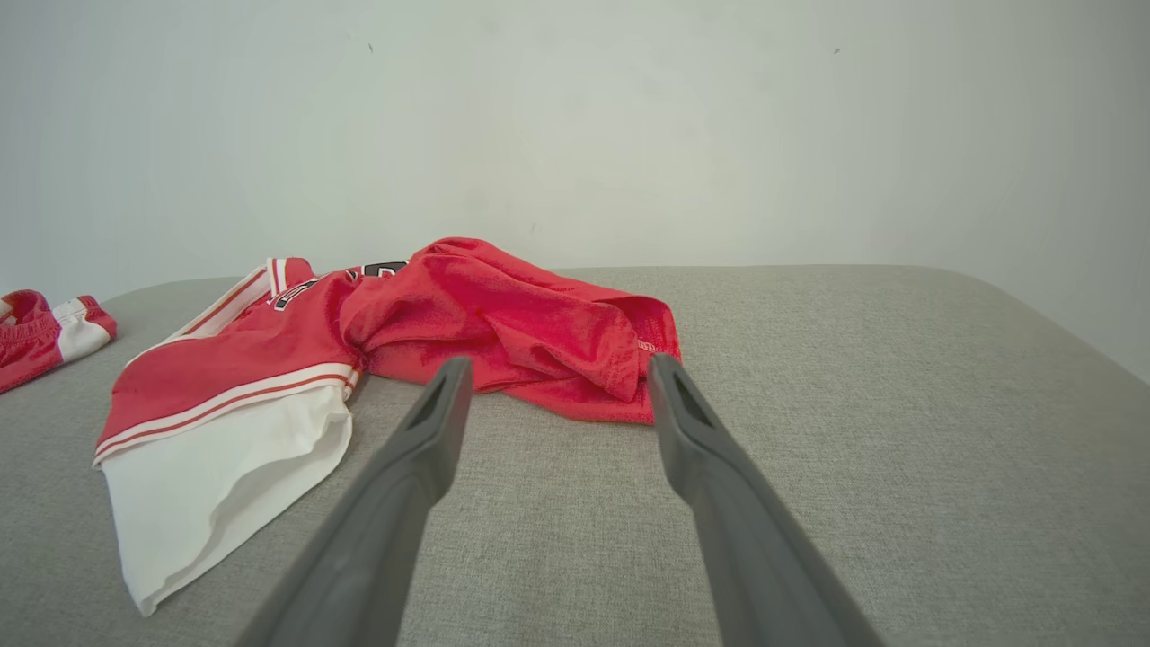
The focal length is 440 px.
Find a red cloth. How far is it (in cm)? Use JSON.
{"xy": [557, 335], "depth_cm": 26.3}
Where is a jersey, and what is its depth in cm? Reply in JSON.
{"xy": [225, 434], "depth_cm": 25.4}
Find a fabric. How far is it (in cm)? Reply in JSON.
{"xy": [940, 425], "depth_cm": 24.2}
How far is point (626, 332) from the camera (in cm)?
26.1
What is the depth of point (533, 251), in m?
0.67
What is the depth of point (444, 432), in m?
0.09
